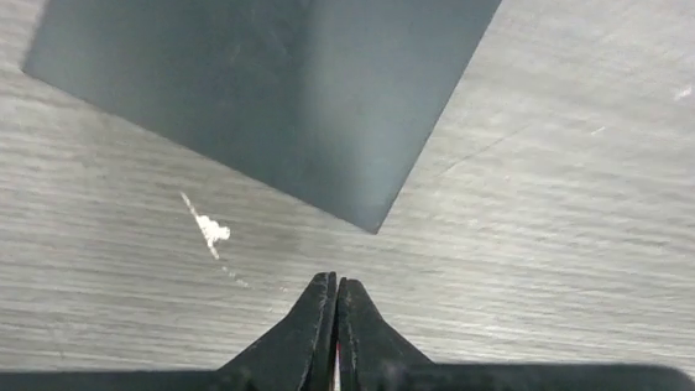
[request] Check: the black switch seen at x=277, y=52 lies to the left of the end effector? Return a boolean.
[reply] true
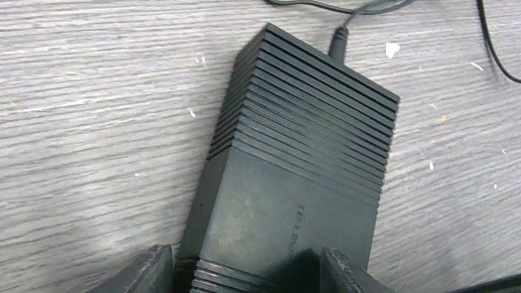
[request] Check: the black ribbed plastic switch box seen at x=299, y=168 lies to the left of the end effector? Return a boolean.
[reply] false
